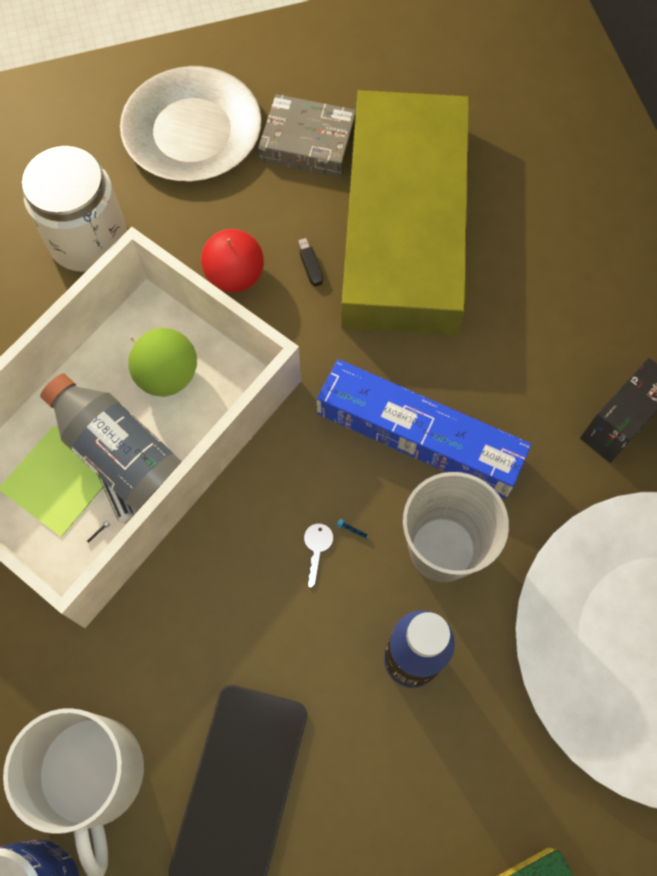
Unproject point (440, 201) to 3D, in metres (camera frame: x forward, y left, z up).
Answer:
(0.897, -0.109, 0.230)

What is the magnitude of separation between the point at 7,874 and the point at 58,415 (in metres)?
0.362

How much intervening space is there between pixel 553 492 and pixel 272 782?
355 mm

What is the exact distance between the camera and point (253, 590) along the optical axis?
81.5cm

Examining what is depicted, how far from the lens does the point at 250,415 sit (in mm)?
821

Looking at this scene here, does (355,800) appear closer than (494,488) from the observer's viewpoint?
Yes

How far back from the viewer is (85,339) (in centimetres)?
89.4

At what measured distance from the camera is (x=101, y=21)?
2.132 meters

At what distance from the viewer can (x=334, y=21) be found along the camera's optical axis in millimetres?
1041

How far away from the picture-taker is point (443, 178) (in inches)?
35.69

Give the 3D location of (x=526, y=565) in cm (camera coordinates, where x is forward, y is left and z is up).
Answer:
(82.2, -17.7, -11.3)

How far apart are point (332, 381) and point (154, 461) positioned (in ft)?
0.581

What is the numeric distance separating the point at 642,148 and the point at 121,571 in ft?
2.264

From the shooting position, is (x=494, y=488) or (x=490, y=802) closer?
(x=490, y=802)

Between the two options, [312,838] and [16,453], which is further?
[16,453]

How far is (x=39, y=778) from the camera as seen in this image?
0.753 m

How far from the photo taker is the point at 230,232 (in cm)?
88.3

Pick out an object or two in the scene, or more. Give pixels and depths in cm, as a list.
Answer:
- bolt [352, 529]: 82.8 cm
- mug [73, 778]: 75.6 cm
